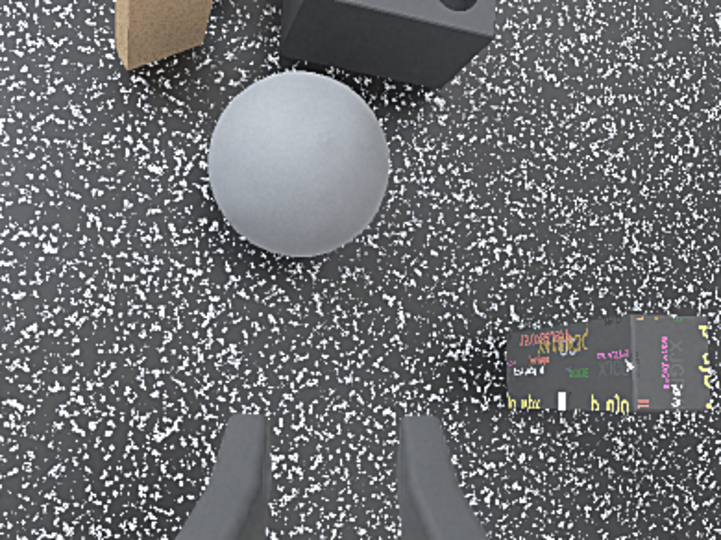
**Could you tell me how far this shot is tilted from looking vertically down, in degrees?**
20°

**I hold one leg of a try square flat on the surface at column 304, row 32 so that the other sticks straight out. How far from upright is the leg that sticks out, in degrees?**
90°

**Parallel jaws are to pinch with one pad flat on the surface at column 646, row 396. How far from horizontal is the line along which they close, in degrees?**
88°

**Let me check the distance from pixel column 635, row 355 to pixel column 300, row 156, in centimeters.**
11 cm

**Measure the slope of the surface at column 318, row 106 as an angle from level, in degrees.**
21°

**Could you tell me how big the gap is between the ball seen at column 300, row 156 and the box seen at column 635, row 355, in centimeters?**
7 cm

